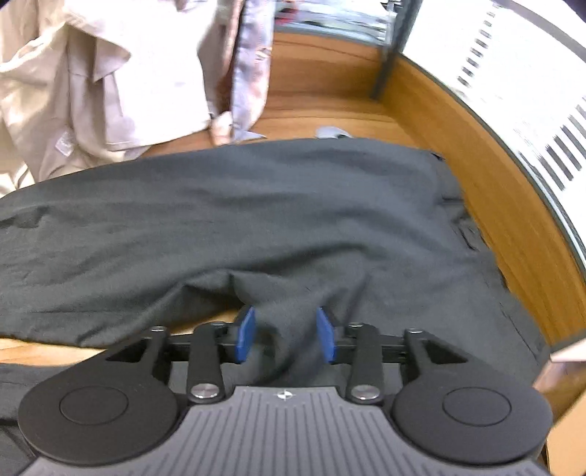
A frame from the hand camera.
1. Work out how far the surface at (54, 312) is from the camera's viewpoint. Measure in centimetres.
The depth is 18.3 cm.
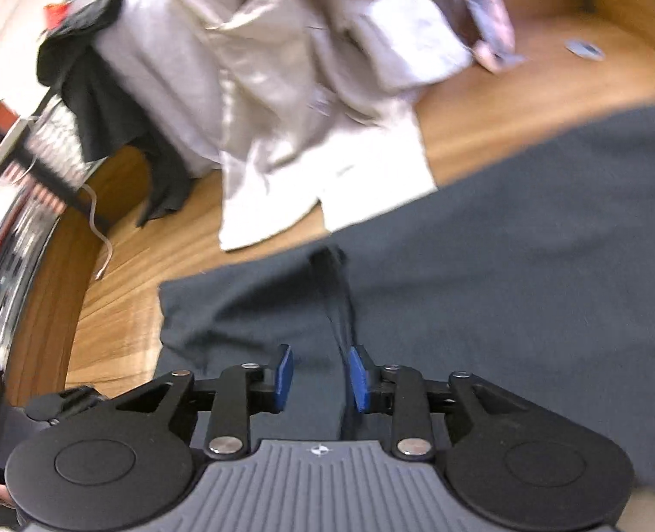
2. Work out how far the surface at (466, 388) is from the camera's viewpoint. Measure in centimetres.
The depth is 8.0 cm.
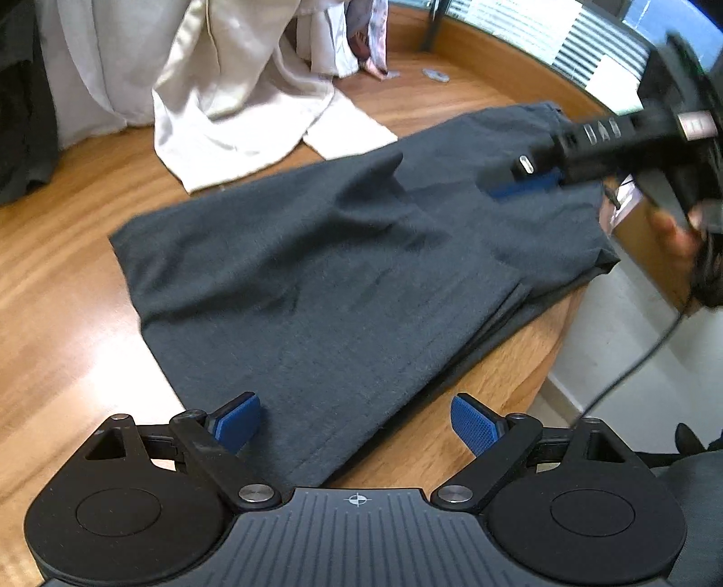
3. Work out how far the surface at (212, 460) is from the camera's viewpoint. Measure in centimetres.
The depth is 6.8 cm.
